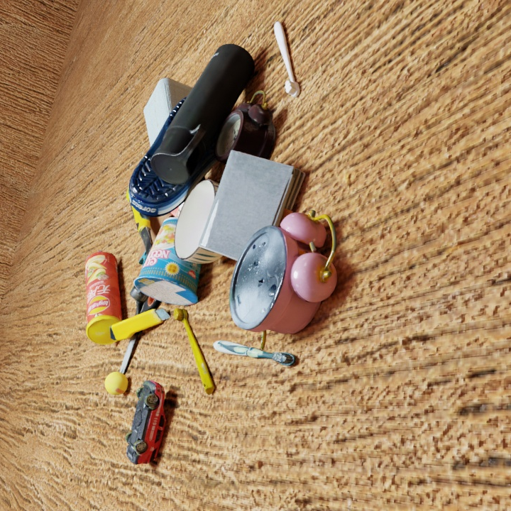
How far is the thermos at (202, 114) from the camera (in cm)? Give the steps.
Edges: (243, 48), (166, 182)
True size across the view ≈ 22.3 cm
Size in pixels = √((243 − 166)² + (182 − 48)²) = 155 px
Focal length ≈ 650 px
Distance from the camera = focal length × true size / size in pixels = 650 × 22.3 / 155 = 93.5 cm
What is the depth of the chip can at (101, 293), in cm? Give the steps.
Edges: (102, 252), (104, 344)
True size across the view ≈ 18.5 cm
Size in pixels = √((104 − 102)² + (344 − 252)²) = 92 px
Distance from the camera = focal length × true size / size in pixels = 650 × 18.5 / 92 = 130.7 cm
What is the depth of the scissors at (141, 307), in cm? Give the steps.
Edges: (156, 299), (120, 372)
True size across the view ≈ 14.1 cm
Size in pixels = √((156 − 120)² + (372 − 299)²) = 81 px
Distance from the camera = focal length × true size / size in pixels = 650 × 14.1 / 81 = 113.1 cm
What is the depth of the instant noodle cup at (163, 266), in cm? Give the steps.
Edges: (170, 217), (170, 304)
True size across the view ≈ 13.0 cm
Size in pixels = 304 − 217 = 87 px
Distance from the camera = focal length × true size / size in pixels = 650 × 13.0 / 87 = 97.1 cm
